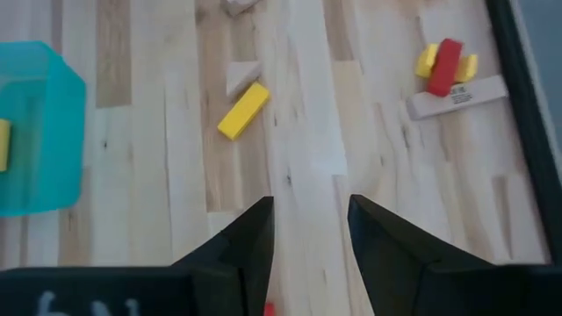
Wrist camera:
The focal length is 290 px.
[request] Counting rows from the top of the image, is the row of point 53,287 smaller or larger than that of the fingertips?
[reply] larger
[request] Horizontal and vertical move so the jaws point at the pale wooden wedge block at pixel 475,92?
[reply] 9 inches to the right, then 0 inches up
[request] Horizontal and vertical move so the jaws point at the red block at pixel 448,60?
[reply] 8 inches to the right, then 2 inches up
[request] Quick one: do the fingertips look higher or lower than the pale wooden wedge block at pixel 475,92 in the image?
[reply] lower
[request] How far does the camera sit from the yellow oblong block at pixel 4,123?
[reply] 13 inches
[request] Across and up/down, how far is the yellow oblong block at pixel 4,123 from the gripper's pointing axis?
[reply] 14 inches to the left, then 1 inch down
